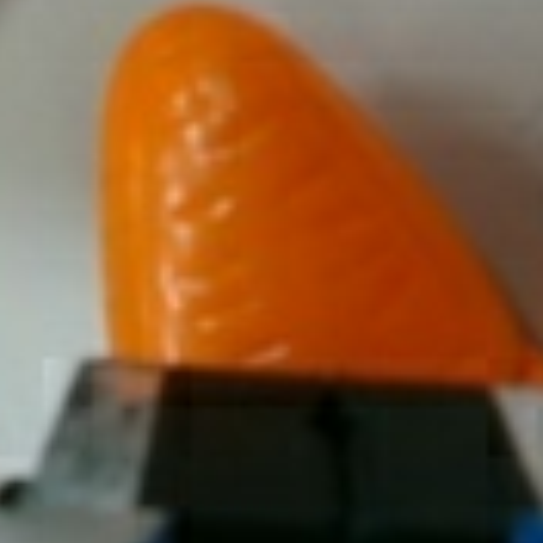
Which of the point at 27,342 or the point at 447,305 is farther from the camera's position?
the point at 27,342

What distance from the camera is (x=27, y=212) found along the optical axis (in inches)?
4.06

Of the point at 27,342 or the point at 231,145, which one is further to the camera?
the point at 27,342

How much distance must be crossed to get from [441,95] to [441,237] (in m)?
0.018

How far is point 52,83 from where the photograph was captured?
0.323 feet

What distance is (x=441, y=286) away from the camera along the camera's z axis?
0.254ft

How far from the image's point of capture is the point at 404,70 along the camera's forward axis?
90mm

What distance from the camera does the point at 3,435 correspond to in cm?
11.0

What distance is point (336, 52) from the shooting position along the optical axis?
0.091 m

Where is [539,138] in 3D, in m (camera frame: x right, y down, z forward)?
(0.025, -0.012, 0.089)

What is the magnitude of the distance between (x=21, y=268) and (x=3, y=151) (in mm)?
13

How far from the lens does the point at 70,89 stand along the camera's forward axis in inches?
3.87

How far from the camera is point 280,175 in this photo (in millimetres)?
74

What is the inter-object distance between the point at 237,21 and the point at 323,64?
0.055 ft

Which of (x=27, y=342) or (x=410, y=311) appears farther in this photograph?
(x=27, y=342)

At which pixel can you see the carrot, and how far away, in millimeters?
[280, 206], 75 millimeters

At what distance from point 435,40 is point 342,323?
30 mm

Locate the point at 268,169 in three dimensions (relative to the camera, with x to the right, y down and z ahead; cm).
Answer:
(0.0, -0.8, 7.4)
